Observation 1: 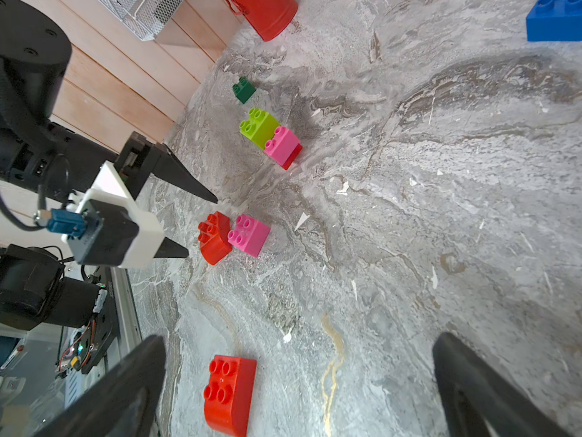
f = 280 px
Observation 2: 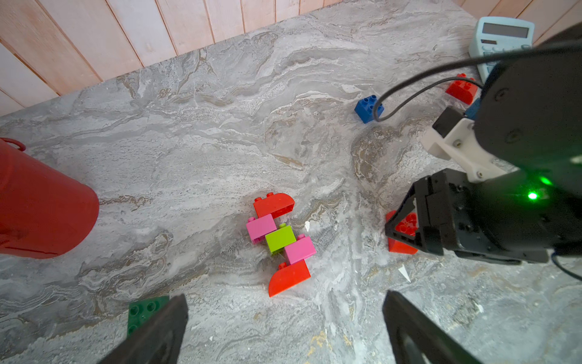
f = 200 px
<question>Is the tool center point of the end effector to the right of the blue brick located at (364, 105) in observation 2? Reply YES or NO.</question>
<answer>NO</answer>
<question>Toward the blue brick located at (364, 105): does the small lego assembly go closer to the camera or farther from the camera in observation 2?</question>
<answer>farther</answer>
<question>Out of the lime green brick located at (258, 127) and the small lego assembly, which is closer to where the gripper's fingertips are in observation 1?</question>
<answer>small lego assembly</answer>
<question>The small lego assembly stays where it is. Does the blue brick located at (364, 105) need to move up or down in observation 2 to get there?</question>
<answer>down</answer>
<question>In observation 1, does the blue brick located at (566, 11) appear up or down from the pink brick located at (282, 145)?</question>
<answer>up</answer>
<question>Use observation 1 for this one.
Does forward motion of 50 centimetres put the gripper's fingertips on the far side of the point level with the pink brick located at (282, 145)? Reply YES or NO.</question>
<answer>YES</answer>
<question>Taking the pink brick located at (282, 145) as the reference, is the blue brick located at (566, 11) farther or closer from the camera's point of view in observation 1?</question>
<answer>closer</answer>
